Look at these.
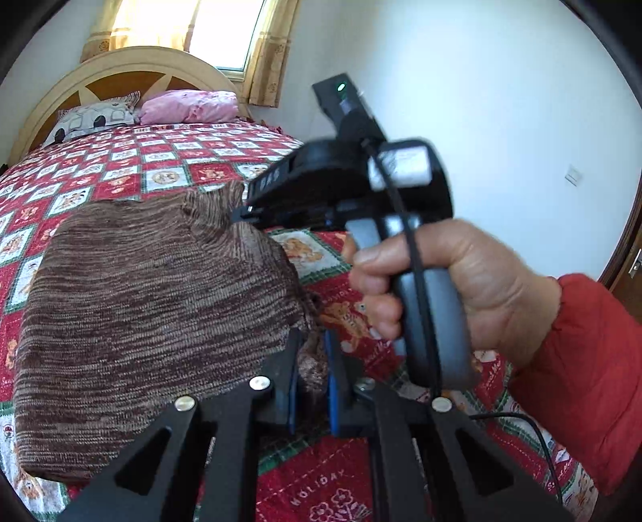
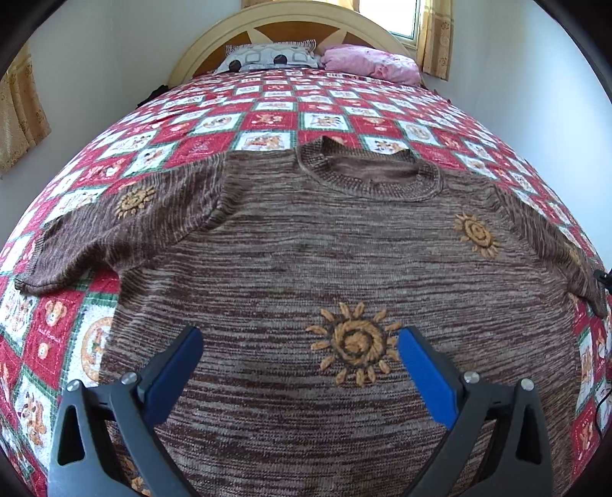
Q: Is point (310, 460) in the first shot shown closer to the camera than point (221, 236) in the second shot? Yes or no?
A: yes
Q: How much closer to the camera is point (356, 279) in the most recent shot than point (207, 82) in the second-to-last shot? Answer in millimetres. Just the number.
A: 988
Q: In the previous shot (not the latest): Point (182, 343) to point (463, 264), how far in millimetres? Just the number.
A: 161
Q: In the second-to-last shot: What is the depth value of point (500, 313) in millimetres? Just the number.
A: 105
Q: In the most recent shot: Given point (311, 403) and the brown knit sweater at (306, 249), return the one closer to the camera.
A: point (311, 403)
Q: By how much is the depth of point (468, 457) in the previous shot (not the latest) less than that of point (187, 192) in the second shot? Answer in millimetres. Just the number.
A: 156
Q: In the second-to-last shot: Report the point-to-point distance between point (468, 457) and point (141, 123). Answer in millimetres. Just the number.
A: 1497
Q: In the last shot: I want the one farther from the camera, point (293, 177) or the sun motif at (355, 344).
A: point (293, 177)
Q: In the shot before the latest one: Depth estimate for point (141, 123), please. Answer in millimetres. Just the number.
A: 855
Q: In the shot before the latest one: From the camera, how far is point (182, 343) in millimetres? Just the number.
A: 123
